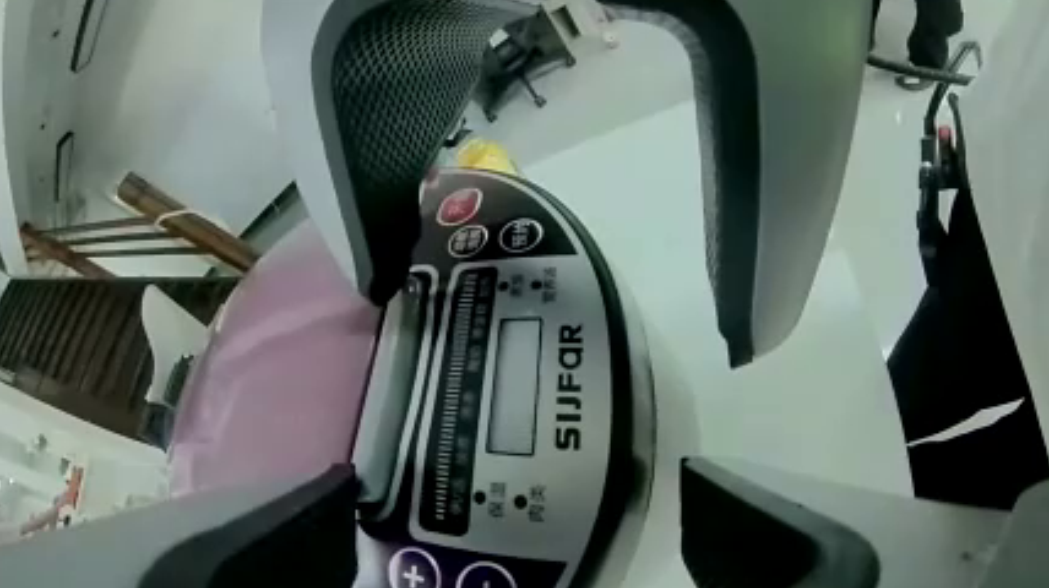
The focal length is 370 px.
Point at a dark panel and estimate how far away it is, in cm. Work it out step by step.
Pixel: (511, 403)
Edges: (509, 455), (521, 318)
Size in pixels = √((521 - 509)² + (455 - 318)²) = 138 px
Real size ≈ 3.9 cm
Depth = focal length · real size / size in pixels = 370 · 3.9 / 138 = 10.5 cm
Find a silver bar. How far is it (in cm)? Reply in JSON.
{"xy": [383, 420], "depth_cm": 10.6}
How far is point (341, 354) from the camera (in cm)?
12.6
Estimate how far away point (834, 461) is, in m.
0.181
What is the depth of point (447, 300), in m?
0.123
